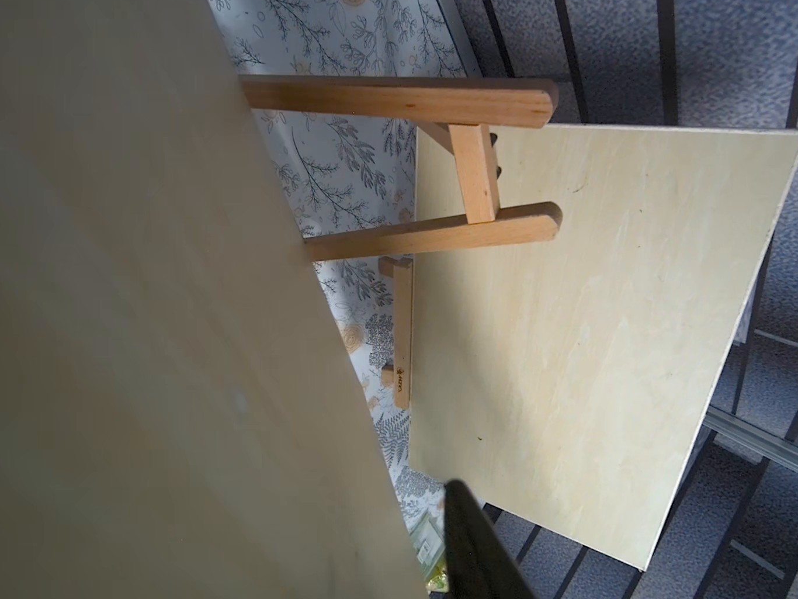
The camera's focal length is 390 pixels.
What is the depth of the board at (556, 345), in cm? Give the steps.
Real span ≈ 43.4 cm
Edge pixels: (497, 505), (637, 128)
Apparent span = √((637 − 497)² + (505 − 128)²) = 402 px
Depth = focal length × real span / apparent span = 390 × 43.4 / 402 = 42.1 cm
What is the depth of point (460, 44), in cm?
48.6
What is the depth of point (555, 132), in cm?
34.1
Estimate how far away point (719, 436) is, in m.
0.819
